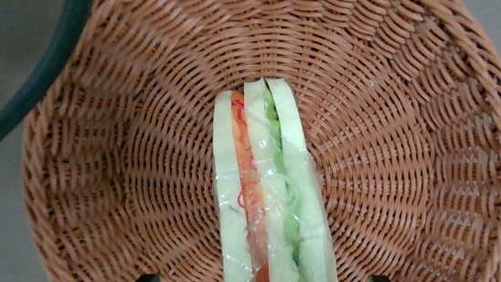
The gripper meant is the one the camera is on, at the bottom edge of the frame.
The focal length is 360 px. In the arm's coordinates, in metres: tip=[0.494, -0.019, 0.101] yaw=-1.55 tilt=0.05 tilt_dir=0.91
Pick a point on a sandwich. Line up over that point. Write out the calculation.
Sandwich: at (268, 234)
Spot straight below the gripper: (267, 280)
Error right in the image ≈ 0.001 m
Error up in the image ≈ 0.023 m
Image right, in the arm's axes = (cos(yaw), sin(yaw)) = (cos(-1.55), sin(-1.55)) = (0.021, -1.000)
Image up, in the arm's axes = (-sin(yaw), cos(yaw)) = (1.000, 0.021)
Move = error right × image right + error up × image up = 0.001 × (0.021, -1.000) + 0.023 × (1.000, 0.021) = (0.023, -0.001) m
Target = tip + move = (0.494, -0.019) + (0.023, -0.001) = (0.517, -0.020) m
Length of the move = √(0.023² + (-0.001)²) = 0.023 m
Lined up to begin with (within 0.02 m)? 0.023 ≥ 0.02, so no
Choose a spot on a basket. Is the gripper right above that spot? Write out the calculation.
Basket: at (420, 125)
Spot straight below the gripper: (267, 280)
Error right in the image ≈ 0.094 m
Error up in the image ≈ 0.068 m
Image right, in the arm's axes = (cos(yaw), sin(yaw)) = (cos(-1.55), sin(-1.55)) = (0.021, -1.000)
Image up, in the arm's axes = (-sin(yaw), cos(yaw)) = (1.000, 0.021)
Move = error right × image right + error up × image up = 0.094 × (0.021, -1.000) + 0.068 × (1.000, 0.021) = (0.070, -0.093) m
Target = tip + move = (0.494, -0.019) + (0.070, -0.093) = (0.564, -0.112) m
Length of the move = √(0.070² + (-0.093)²) = 0.116 m
Lined up (within 0.02 m)? 0.116 ≥ 0.02, so no
